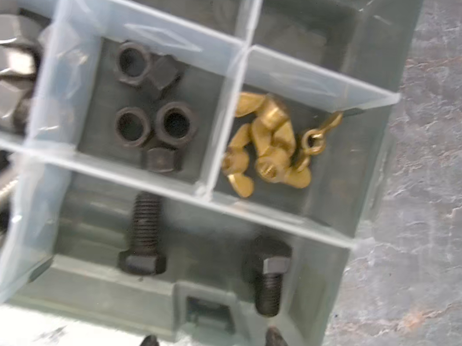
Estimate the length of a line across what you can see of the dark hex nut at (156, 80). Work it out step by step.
True span ≈ 2.2 cm
Opposite edges: (145, 92), (176, 61)
Apparent span = √((176 - 145)² + (92 - 61)²) = 44 px
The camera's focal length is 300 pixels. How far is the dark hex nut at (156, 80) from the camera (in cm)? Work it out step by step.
Distance = focal length × true span / apparent span = 300 × 2.2 / 44 = 15.0 cm
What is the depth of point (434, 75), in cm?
19.3
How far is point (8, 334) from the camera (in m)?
0.18
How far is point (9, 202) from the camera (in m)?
0.15
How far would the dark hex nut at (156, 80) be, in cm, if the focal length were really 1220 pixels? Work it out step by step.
Distance = focal length × true span / apparent span = 1220 × 2.2 / 44 = 61.0 cm
